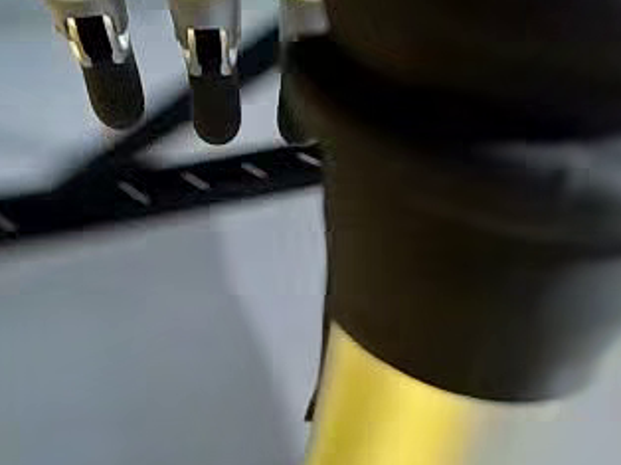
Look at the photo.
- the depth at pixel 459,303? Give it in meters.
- about 0.07 m
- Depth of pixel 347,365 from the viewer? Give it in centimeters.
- about 8 cm
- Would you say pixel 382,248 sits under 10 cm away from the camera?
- yes
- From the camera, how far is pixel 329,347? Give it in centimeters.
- about 9 cm
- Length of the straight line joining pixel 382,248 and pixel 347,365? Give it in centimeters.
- about 2 cm
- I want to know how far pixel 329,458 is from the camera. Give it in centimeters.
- about 9 cm
